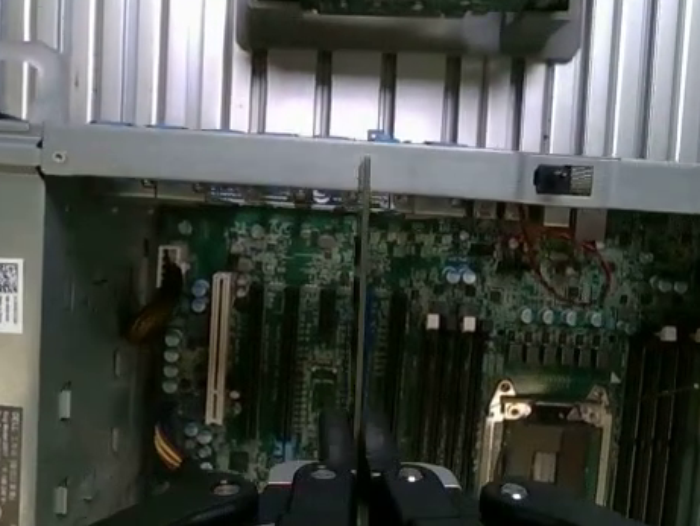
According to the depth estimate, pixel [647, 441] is thirty-seven centimetres from the camera.
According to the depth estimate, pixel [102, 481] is twenty-eight centimetres from the camera.
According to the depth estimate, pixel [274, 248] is thirty-five centimetres from the camera.
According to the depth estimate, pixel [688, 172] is twenty-one centimetres from the camera.
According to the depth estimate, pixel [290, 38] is thirty-six centimetres from the camera.
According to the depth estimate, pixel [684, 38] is thirty-eight centimetres from the camera.
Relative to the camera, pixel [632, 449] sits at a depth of thirty-seven centimetres.
